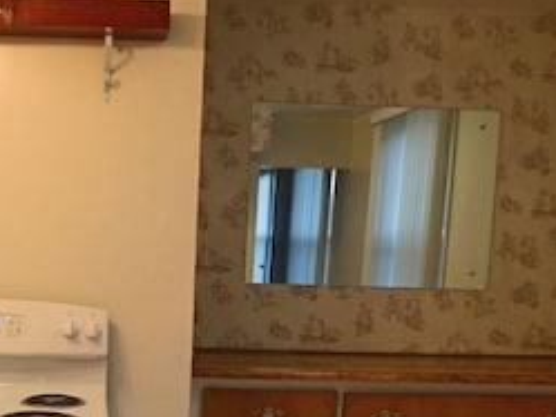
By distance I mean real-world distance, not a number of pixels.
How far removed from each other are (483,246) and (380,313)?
556 mm

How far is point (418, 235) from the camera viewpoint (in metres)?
3.39

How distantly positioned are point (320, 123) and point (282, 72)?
0.29m

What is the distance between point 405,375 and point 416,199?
929 mm

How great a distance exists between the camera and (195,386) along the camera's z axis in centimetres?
262

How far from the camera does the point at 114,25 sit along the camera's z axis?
2143 millimetres

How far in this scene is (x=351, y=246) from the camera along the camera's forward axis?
331 centimetres

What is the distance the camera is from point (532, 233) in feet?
11.6

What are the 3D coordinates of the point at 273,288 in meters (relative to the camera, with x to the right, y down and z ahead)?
(-0.03, 0.38, 3.22)

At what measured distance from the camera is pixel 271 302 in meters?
3.22

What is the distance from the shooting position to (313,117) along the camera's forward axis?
3322 mm

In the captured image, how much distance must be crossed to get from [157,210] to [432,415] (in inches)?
55.1

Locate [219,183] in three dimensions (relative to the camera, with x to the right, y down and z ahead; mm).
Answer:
(-275, -107, 3183)

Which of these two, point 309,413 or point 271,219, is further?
point 271,219

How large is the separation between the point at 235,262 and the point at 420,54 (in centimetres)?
126

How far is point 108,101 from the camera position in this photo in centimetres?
226

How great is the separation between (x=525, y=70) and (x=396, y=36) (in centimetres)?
61

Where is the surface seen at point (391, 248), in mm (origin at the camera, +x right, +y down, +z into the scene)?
(497, 200, 3365)

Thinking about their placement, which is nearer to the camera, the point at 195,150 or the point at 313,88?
the point at 195,150

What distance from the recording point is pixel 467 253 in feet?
11.3
